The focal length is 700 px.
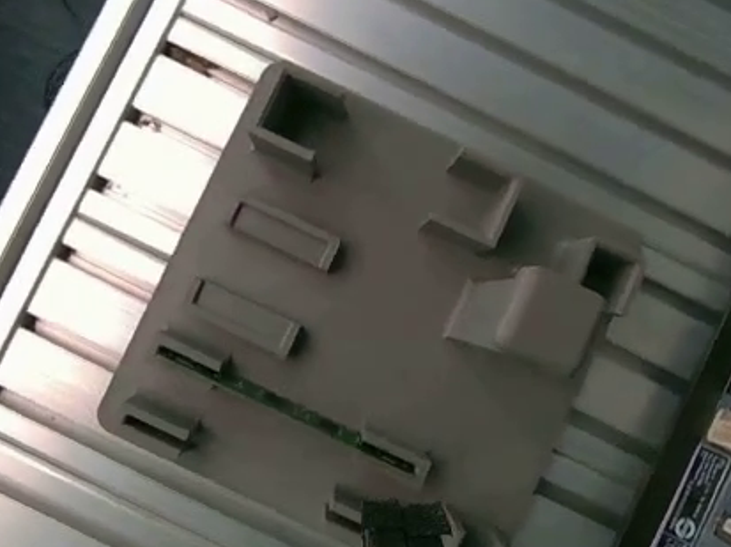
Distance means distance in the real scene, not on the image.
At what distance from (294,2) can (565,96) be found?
0.152 metres

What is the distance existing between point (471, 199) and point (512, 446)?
128 mm

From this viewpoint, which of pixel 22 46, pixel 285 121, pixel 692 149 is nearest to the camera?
pixel 285 121

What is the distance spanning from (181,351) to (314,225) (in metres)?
0.090

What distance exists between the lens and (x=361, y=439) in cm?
33.7

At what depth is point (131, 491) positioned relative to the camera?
1.172 feet

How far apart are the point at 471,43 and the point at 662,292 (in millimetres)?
167

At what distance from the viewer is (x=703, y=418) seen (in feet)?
1.152

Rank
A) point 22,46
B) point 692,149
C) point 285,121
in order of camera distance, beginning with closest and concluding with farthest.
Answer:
point 285,121
point 692,149
point 22,46

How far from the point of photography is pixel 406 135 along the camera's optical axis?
1.182 feet

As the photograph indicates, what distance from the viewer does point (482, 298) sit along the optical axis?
0.312 metres

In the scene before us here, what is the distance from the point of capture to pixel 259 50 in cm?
36.7

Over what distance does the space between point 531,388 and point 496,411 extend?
22 millimetres

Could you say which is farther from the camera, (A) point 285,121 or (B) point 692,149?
(B) point 692,149

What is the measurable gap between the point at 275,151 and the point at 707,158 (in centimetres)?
23.0

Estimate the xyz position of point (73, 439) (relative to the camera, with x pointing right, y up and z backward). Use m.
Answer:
(-0.150, -0.085, -0.357)

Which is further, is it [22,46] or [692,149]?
[22,46]

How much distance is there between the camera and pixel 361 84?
1.204ft

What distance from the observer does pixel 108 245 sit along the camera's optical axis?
360mm

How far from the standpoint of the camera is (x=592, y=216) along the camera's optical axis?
0.366 m

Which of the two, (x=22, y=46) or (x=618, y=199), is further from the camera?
(x=22, y=46)

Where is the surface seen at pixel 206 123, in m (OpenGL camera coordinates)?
(-0.083, 0.078, -0.363)

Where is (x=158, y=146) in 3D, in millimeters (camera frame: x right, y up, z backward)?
(-107, 66, -362)
